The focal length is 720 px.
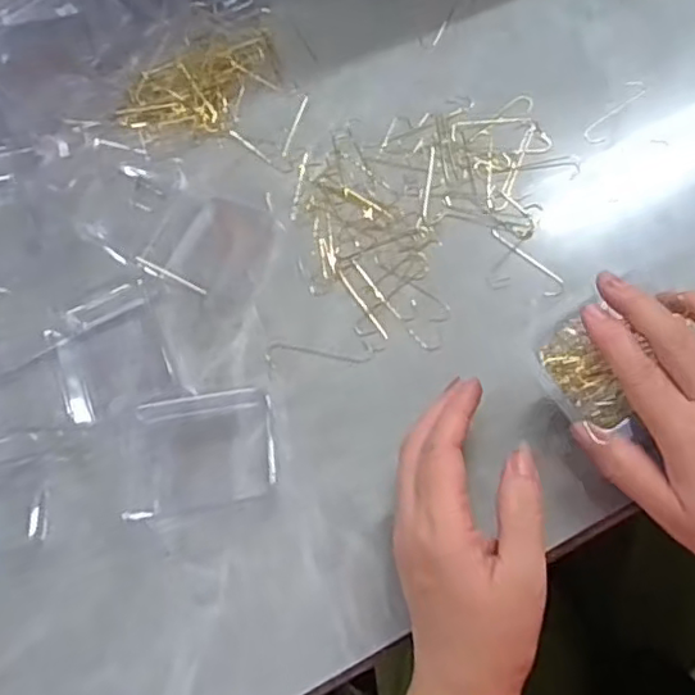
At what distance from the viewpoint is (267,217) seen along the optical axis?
1.591 feet

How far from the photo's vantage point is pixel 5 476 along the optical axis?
457 millimetres

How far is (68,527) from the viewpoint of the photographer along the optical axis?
0.443 metres

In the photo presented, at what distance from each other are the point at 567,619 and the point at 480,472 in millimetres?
266

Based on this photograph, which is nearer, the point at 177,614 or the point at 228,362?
the point at 177,614

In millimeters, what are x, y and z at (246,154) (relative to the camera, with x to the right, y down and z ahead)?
(-69, -138, 506)

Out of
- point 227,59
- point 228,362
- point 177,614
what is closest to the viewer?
point 177,614

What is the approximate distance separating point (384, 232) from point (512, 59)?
0.169 meters

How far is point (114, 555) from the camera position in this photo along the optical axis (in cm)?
43.1

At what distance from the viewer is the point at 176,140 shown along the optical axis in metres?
0.517

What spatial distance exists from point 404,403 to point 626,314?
13.8 cm

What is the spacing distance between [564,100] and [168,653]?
15.96 inches

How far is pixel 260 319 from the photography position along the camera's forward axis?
18.17 inches

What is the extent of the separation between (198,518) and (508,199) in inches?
10.33

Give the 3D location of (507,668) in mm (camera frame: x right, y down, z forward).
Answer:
(71, 135, 326)

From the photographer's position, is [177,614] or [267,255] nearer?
[177,614]

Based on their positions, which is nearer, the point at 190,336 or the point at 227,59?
the point at 190,336

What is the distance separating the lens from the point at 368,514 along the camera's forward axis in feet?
1.331

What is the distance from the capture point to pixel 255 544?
41.5 cm

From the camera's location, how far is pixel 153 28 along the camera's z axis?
545 millimetres

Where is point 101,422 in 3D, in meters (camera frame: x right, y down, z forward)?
(-0.138, 0.039, 0.457)

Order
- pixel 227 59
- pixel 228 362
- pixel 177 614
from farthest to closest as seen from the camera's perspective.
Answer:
pixel 227 59 > pixel 228 362 > pixel 177 614

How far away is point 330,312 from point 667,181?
23.5 centimetres
